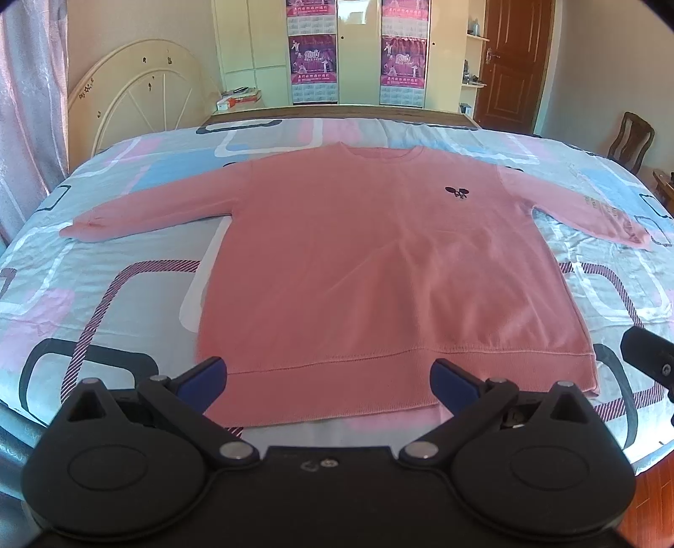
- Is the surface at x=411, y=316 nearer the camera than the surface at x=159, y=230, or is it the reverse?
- the surface at x=411, y=316
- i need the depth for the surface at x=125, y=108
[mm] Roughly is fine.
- 1042 mm
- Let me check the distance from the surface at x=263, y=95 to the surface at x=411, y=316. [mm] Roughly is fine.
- 2714 mm
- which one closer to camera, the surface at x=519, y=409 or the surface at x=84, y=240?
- the surface at x=519, y=409
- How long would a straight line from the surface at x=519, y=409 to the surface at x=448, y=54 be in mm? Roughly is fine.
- 2946 mm
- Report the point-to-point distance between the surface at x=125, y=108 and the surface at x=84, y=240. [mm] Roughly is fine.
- 1129 mm
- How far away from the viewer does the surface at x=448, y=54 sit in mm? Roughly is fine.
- 1999 mm
